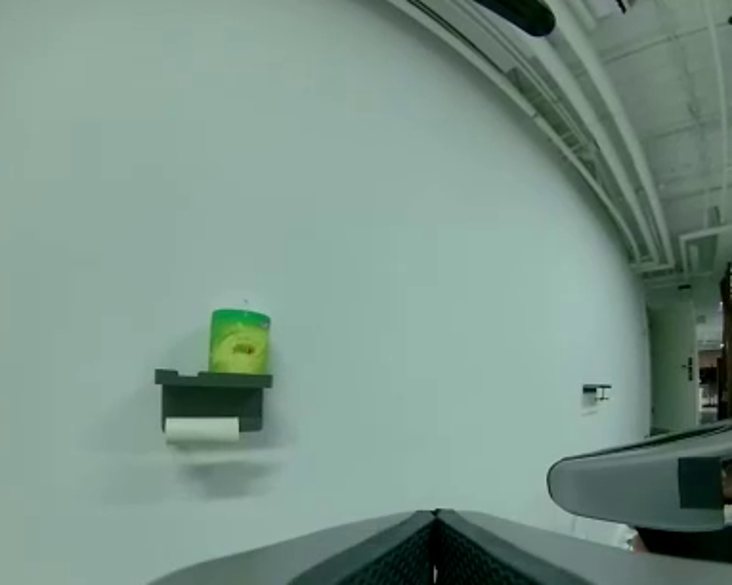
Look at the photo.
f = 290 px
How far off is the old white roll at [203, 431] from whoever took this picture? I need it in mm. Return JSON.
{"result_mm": 368}
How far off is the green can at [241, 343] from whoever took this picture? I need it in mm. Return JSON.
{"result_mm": 436}
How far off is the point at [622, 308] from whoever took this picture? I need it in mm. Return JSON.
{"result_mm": 1729}
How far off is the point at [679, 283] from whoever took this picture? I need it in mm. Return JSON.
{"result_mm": 2412}
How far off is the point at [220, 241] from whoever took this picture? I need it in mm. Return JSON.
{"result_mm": 540}
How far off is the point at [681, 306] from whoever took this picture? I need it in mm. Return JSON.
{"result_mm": 2316}
